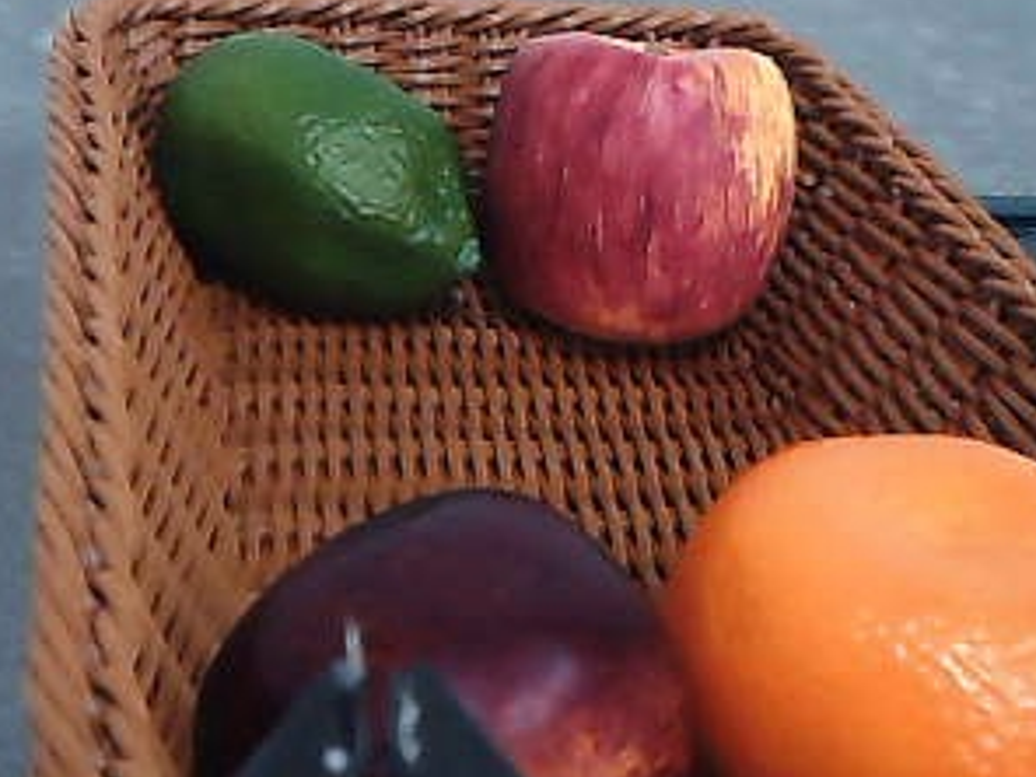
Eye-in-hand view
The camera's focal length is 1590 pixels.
[INFO] closer to viewer the red-yellow apple at (645, 183) vs the wide brown woven wicker basket at (106, 551): wide brown woven wicker basket
[INFO] the green lime-shaped fruit at (316, 173) major axis length (centimetres): 8.2
[INFO] closer one (the large orange at (939, 656), the green lime-shaped fruit at (316, 173)): large orange
[INFO] the green lime-shaped fruit at (316, 173) breadth (centimetres): 5.8
[INFO] Euclidean distance the wide brown woven wicker basket at (106, 551) to the green lime-shaped fruit at (316, 173) (centimetres): 14.8
